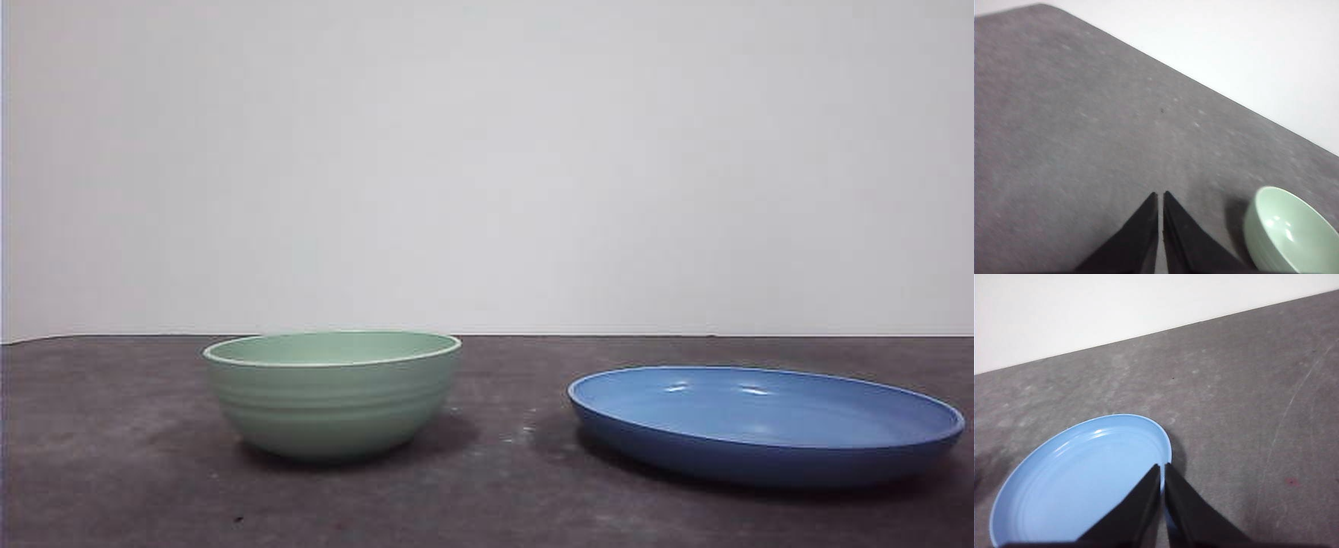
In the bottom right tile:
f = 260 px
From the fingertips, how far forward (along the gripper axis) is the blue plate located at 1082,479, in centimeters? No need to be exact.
15

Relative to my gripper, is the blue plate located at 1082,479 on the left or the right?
left

